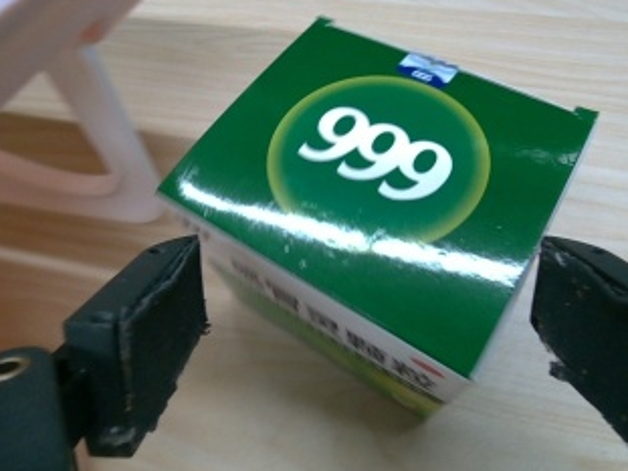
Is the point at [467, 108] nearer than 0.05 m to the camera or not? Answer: no
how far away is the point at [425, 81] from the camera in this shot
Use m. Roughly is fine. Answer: roughly 0.10 m
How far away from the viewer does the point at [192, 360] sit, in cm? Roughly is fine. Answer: roughly 17 cm
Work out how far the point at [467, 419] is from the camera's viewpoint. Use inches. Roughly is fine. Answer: roughly 6 in
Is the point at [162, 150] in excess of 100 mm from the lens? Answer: yes
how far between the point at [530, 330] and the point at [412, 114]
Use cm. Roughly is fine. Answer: roughly 11 cm
